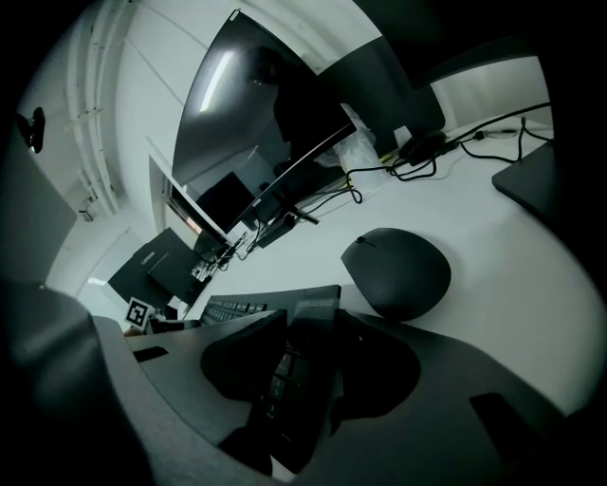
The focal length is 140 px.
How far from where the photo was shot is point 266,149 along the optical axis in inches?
10.66

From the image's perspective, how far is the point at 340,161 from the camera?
30.1 cm

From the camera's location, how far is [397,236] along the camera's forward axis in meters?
0.103

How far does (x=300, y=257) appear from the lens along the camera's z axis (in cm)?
24.7

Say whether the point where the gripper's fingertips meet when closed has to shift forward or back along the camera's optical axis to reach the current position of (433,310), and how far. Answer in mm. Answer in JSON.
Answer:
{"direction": "back", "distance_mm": 32}

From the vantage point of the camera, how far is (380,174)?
0.230 metres

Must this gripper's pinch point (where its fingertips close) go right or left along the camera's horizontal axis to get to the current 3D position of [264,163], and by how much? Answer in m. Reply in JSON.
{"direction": "left", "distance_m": 0.099}

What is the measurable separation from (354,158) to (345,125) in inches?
2.39

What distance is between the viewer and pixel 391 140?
0.866ft

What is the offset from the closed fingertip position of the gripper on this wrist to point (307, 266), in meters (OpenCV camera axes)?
(0.003, -0.015, 0.108)

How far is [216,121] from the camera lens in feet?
0.791

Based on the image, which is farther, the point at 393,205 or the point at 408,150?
the point at 408,150

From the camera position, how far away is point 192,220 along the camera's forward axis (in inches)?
57.82

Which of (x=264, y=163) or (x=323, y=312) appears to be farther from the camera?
(x=264, y=163)

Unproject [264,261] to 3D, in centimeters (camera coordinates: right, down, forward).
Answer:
(-11.5, 5.0, 34.5)

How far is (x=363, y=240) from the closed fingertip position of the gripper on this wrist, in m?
0.082

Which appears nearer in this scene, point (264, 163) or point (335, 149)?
point (335, 149)

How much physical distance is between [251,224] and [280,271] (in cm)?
45.3

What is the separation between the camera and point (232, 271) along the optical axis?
485 mm

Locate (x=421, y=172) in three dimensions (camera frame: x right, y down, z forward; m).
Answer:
(0.180, -0.112, 0.183)

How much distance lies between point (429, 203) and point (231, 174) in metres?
0.438

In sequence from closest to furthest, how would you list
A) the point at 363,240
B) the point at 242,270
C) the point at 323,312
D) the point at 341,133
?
the point at 323,312 → the point at 363,240 → the point at 341,133 → the point at 242,270

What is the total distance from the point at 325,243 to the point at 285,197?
31.1 centimetres

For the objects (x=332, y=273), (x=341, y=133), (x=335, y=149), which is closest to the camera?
(x=332, y=273)

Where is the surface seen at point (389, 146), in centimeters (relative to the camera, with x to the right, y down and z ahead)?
(18.8, -22.5, 27.7)

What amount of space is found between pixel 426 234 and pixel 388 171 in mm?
182

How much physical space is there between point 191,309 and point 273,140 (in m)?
0.836
